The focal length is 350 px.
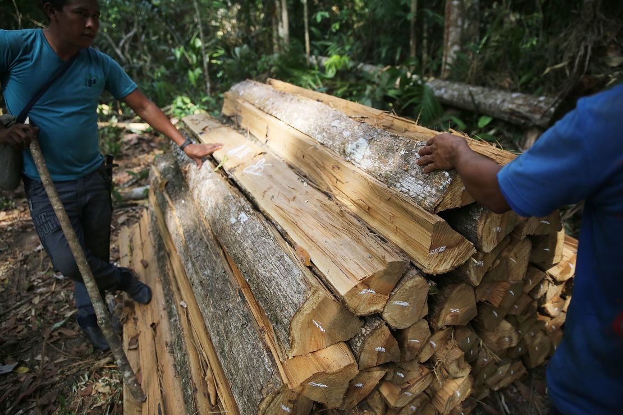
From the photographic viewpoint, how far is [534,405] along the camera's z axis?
8.47ft

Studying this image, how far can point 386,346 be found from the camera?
1.75 metres

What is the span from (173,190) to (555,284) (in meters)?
3.16

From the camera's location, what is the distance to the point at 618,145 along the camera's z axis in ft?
3.00

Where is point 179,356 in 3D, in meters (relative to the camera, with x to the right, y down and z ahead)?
(-0.92, 1.04, 2.46)

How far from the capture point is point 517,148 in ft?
14.8

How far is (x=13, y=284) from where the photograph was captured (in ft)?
11.7

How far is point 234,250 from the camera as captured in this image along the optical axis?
6.78 ft

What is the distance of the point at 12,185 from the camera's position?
84.3 inches

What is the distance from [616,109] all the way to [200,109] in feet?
20.9

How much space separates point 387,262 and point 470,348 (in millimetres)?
1121

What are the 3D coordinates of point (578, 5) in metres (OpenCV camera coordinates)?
(3.68, -2.78, 4.88)

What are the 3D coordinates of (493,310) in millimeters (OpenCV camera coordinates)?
(1141, 645, 2217)

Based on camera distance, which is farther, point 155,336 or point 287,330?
point 155,336

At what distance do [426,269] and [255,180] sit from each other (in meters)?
1.26

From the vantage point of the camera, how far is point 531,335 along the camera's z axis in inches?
101

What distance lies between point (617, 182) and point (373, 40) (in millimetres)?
8211

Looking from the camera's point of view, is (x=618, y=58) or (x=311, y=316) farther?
(x=618, y=58)

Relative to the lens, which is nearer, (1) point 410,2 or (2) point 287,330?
(2) point 287,330

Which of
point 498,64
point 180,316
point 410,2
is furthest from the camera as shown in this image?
point 410,2

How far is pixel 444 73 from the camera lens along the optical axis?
6.34 m

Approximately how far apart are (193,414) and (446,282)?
165 centimetres

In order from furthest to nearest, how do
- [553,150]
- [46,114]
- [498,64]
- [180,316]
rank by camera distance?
1. [498,64]
2. [180,316]
3. [46,114]
4. [553,150]
